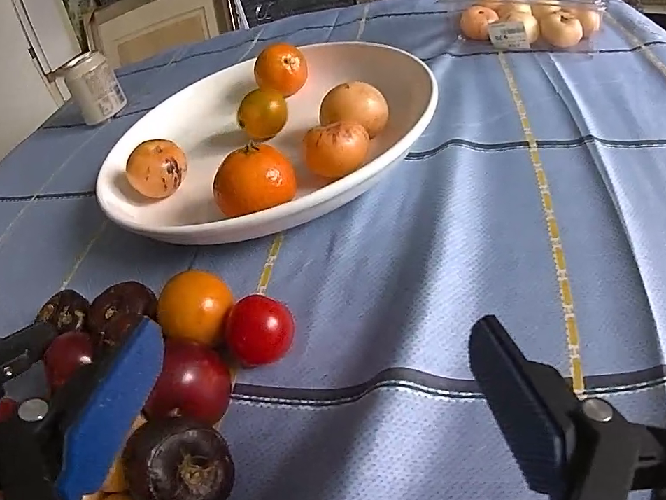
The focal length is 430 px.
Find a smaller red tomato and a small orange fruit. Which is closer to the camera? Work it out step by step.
Smaller red tomato: pixel (260, 326), depth ≈ 17.3 cm
Small orange fruit: pixel (257, 178), depth ≈ 22.5 cm
Compare the depths: 17.3 < 22.5
Closer to the camera: smaller red tomato
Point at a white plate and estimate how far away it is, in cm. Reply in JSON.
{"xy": [199, 117], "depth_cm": 38.3}
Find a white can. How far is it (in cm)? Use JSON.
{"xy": [89, 76], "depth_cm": 46.5}
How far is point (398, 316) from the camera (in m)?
0.180
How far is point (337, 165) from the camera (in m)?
0.243
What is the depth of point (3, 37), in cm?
114.1
